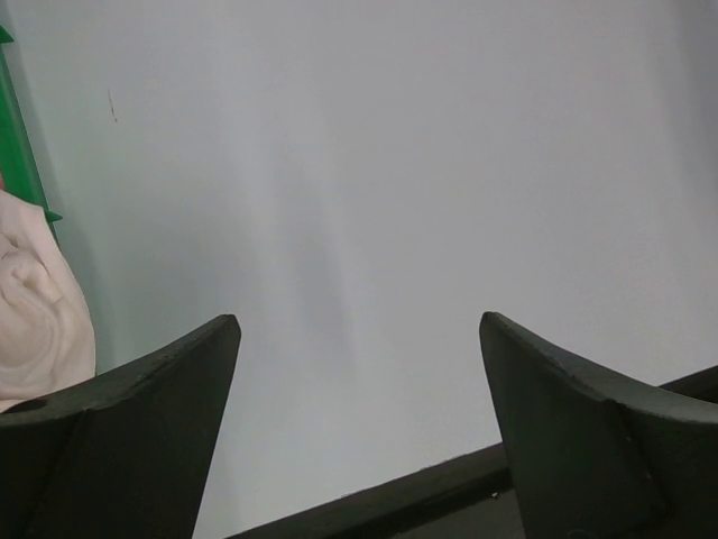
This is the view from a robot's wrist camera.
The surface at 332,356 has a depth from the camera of 12.8 inches.
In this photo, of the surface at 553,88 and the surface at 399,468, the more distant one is the surface at 553,88.
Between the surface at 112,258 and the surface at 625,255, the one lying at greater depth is the surface at 625,255.
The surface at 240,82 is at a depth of 12.9 inches.
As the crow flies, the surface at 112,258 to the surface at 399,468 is 10.2 inches.
